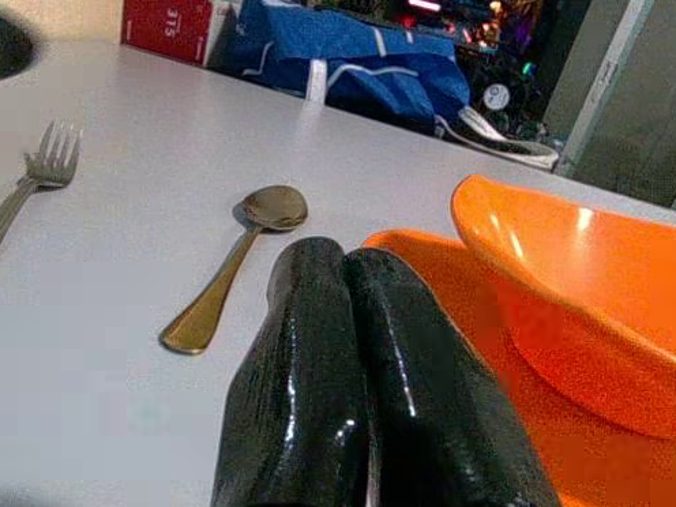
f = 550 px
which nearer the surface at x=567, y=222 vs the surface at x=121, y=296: The surface at x=121, y=296
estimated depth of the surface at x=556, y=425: 23 cm
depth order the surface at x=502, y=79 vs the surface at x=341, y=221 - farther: The surface at x=502, y=79
